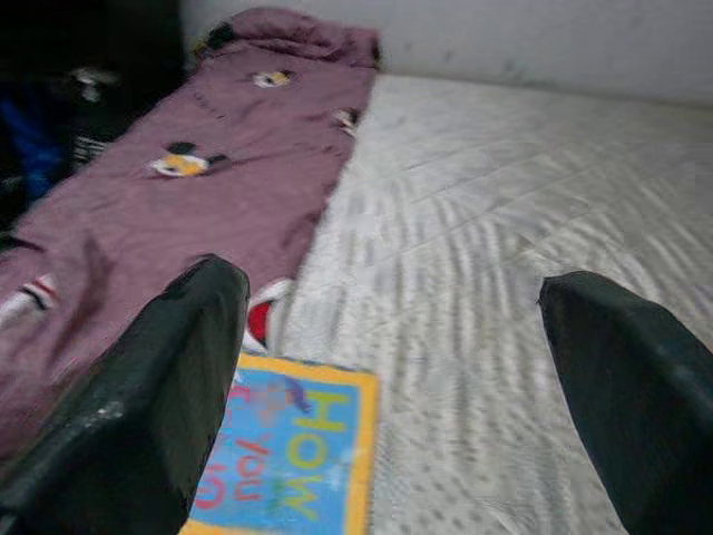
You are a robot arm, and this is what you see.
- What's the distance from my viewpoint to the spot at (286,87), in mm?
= 1115
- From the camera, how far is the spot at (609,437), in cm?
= 7.6
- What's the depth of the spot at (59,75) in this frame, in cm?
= 112.8
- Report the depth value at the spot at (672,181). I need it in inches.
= 36.5
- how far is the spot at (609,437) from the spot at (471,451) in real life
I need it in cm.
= 37.1
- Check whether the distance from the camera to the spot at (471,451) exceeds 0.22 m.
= yes
